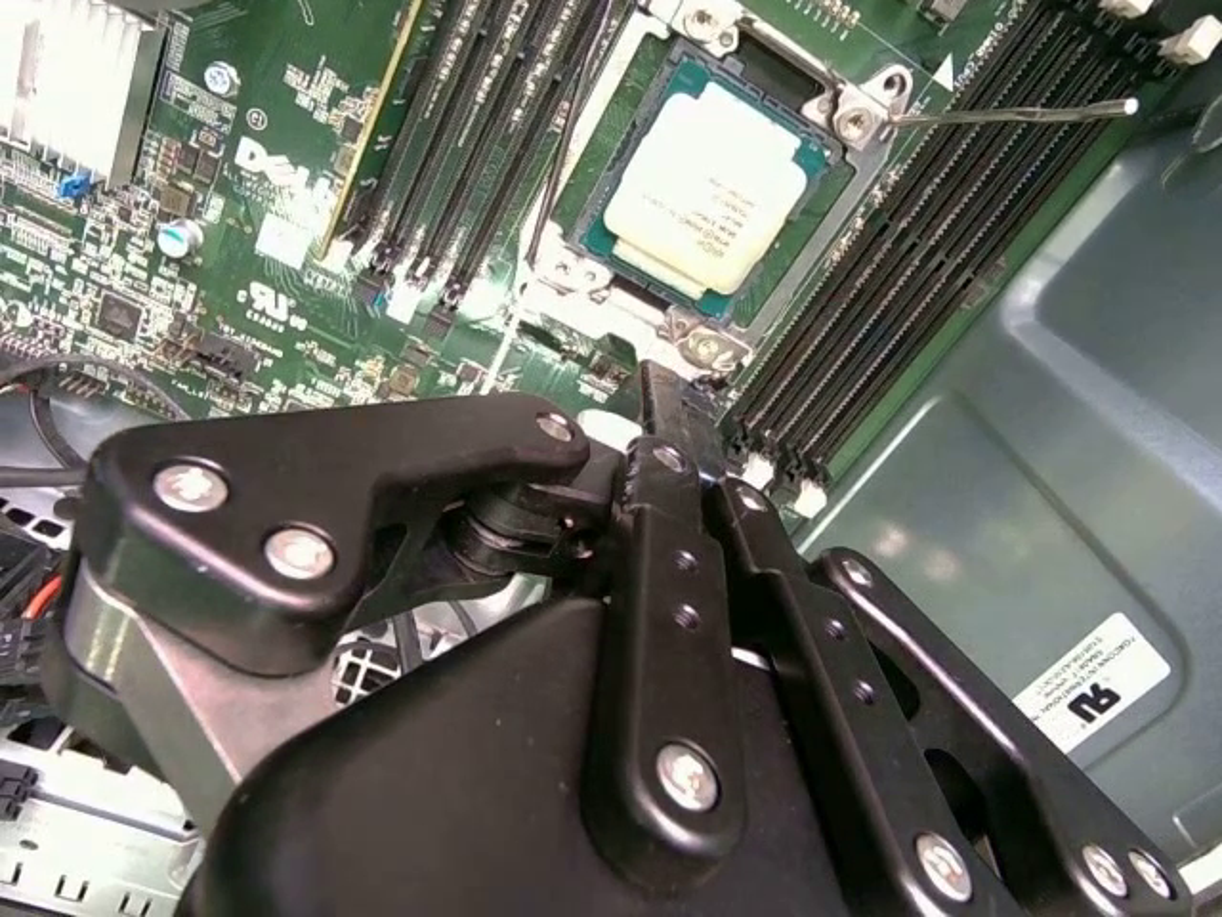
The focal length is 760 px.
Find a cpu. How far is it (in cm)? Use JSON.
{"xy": [716, 186], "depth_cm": 19.5}
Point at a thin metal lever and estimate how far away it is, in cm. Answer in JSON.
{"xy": [1012, 113], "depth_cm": 14.9}
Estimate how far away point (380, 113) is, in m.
0.167
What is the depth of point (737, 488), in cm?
13.3
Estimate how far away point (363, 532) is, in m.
0.074
